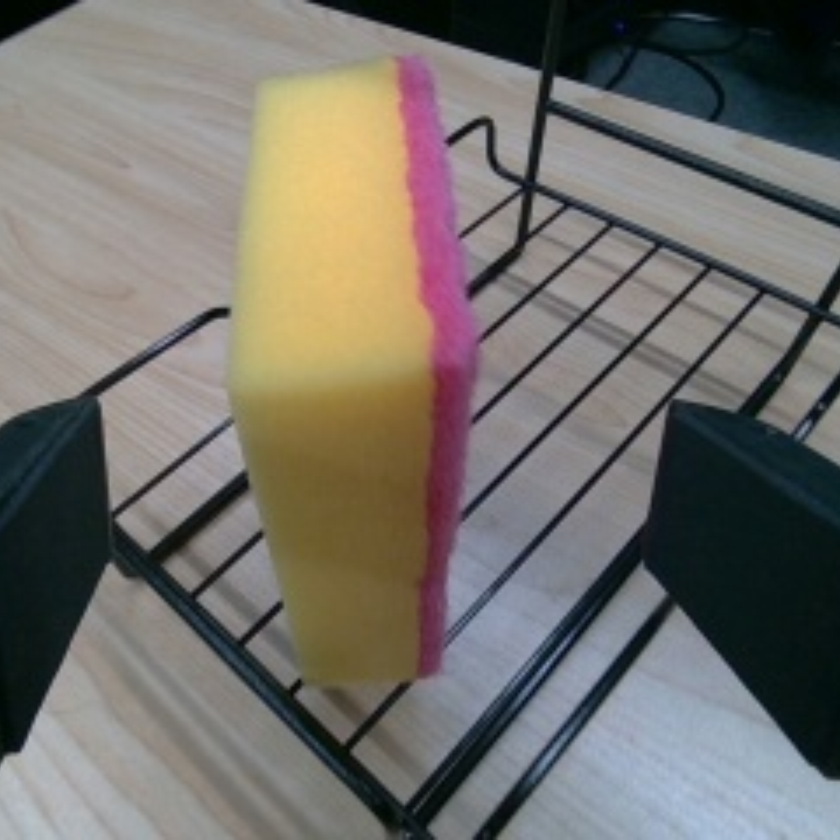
Compared to 3 inches, is the sponge seen at (x=351, y=369) wider? Answer: no
What depth does the camera see the sponge seen at (x=351, y=369) at? Answer: Its depth is about 3.4 inches.
I'd like the distance from the camera to the rack seen at (x=631, y=323). Answer: That's 10.9 inches.
